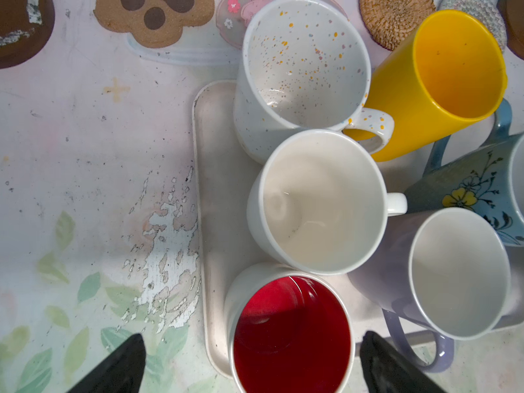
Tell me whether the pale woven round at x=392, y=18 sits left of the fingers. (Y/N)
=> N
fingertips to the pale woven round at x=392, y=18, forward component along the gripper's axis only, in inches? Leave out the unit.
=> 11.1
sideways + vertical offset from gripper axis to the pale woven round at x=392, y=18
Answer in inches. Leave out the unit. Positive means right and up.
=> [6.8, 6.3]
